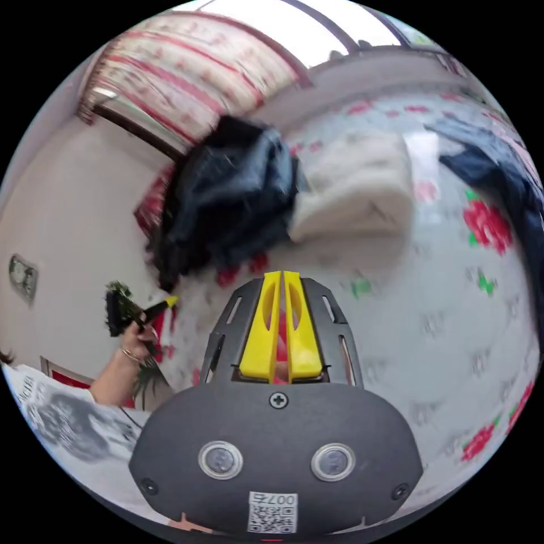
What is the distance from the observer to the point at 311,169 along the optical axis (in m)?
0.385

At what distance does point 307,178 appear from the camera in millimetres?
372

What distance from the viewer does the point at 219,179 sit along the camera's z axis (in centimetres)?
30.5
